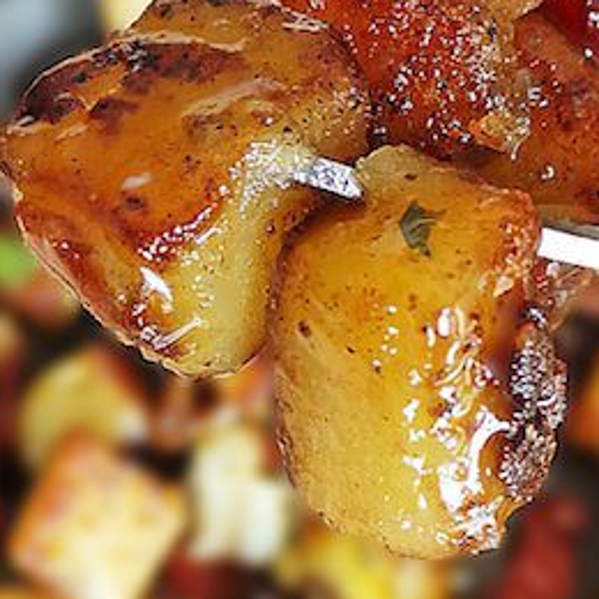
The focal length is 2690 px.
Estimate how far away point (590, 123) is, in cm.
14.9
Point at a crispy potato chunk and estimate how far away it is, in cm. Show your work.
Location: (415, 360)
Edge pixels: (411, 153), (420, 554)
Size in the image = √((420 − 411)² + (554 − 153)²) = 401 px
Physical size ≈ 2.1 cm
Depth = focal length × physical size ÷ size in the image = 2690 × 2.1 ÷ 401 = 14.1 cm
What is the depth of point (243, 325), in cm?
14.5
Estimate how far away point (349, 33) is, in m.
0.147
